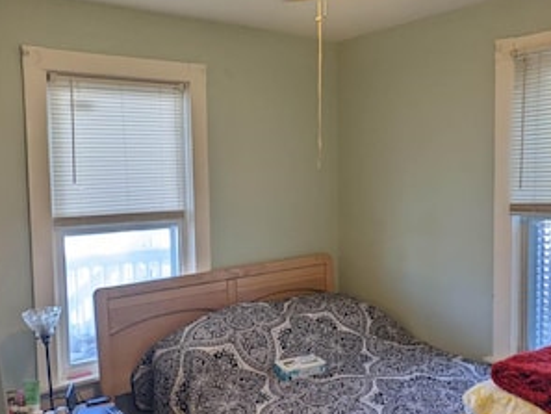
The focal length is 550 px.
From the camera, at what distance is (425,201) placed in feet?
9.99

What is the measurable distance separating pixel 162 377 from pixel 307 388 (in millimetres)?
671

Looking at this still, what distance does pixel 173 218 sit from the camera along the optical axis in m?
2.97

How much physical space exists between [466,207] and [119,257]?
71.3 inches

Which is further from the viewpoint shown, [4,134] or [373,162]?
[373,162]

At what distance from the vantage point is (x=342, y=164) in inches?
141

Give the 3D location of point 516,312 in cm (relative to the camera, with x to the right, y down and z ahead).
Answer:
(118, 52, 266)

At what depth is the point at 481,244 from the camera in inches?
109

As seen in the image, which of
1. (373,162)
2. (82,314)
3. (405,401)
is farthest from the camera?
(373,162)

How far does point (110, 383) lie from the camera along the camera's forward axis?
2638mm

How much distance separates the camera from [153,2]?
270 cm

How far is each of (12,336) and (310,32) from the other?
2320mm

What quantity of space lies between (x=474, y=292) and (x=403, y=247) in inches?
19.6

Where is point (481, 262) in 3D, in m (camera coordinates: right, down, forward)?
(1.05, 0.29, 2.78)

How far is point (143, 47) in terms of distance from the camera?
2842 millimetres

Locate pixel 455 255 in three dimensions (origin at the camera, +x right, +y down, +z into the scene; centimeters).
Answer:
(96, 26, 290)

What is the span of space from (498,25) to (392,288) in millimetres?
1545

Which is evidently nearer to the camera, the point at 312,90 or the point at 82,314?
the point at 82,314

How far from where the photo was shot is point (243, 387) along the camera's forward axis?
96.1 inches

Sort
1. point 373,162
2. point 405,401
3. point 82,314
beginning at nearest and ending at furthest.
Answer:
point 405,401
point 82,314
point 373,162

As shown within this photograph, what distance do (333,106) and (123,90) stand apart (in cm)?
138

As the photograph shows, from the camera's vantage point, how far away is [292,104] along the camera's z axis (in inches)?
133

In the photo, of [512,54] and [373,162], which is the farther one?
[373,162]
